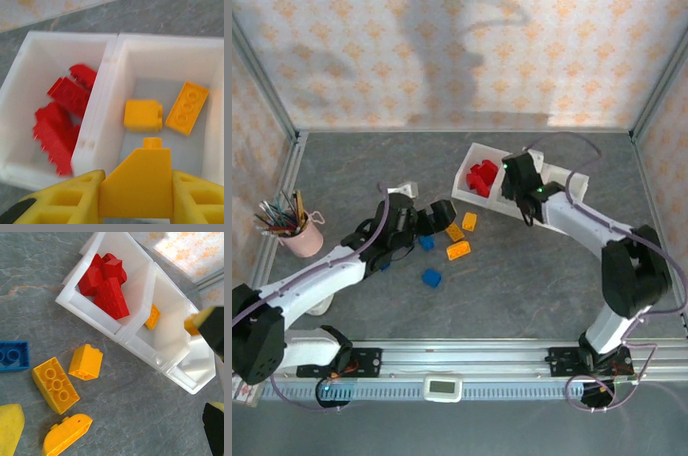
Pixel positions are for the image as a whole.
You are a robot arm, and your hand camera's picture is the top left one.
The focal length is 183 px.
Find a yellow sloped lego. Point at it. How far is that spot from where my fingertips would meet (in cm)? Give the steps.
Where the fingertips would meet: at (137, 179), depth ≈ 9.3 cm
Yellow sloped lego: at (146, 177), depth ≈ 8.1 cm
Ahead = object depth - fingertip depth = 8.1 - 9.3 = -1.2 cm
Right of the fingertips ≈ 0.4 cm
Down from the fingertips ≈ -0.5 cm
Total distance = √(ahead² + right² + down²) = √((-1.2)² + 0.4² + (-0.5)²) = 1.4 cm
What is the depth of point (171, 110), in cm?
23.9
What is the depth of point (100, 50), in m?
0.22
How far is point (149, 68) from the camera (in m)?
0.23
